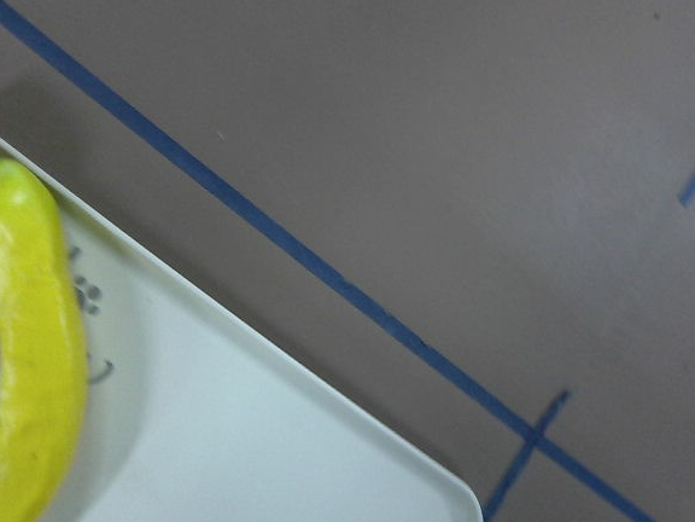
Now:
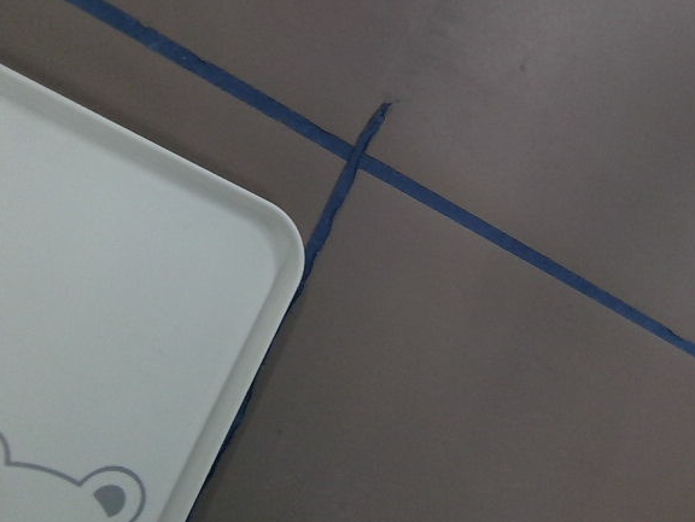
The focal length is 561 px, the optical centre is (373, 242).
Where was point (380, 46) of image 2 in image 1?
[569, 340]
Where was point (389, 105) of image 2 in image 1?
[568, 394]
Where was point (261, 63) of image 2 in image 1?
[472, 350]
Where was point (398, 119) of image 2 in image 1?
[574, 406]
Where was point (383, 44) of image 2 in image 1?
[572, 338]
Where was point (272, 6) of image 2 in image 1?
[489, 302]
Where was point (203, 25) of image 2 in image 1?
[433, 316]
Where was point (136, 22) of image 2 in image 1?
[383, 310]
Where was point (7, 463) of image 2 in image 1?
out of view
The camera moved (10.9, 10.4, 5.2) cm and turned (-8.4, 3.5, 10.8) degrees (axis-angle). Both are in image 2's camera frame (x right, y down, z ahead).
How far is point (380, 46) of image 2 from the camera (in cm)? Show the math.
In image 1: (569, 340)
Lens distortion: small
With the camera's turn undone = (569, 340) rotated by (8.4, -3.5, -10.8) degrees = (536, 222)
Shift in y = 222 - 46 = 176 px
Pixels from centre = 222 - 242 = -20 px
Depth = (focal length * move down - pixels from centre * move ahead) / shift = (561 * 10.4 - (-20) * 5.2) / 176 = (5834.4 - (-104)) / 176 = 5938.4 / 176 = 33.7 cm
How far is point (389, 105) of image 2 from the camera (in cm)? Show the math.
In image 1: (568, 394)
Lens distortion: small
With the camera's turn undone = (568, 394) rotated by (8.4, -3.5, -10.8) degrees = (543, 273)
Shift in y = 273 - 105 = 168 px
Pixels from centre = 273 - 242 = 31 px
Depth = (focal length * move down - pixels from centre * move ahead) / shift = (561 * 10.4 - 31 * 5.2) / 168 = (5834.4 - 161.2) / 168 = 5673.2 / 168 = 33.8 cm
